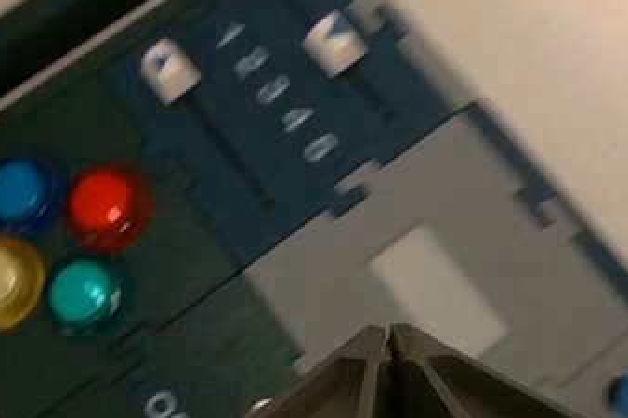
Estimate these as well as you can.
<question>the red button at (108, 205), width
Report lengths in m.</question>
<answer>0.028 m</answer>
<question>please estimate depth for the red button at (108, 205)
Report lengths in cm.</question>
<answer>28.2 cm</answer>
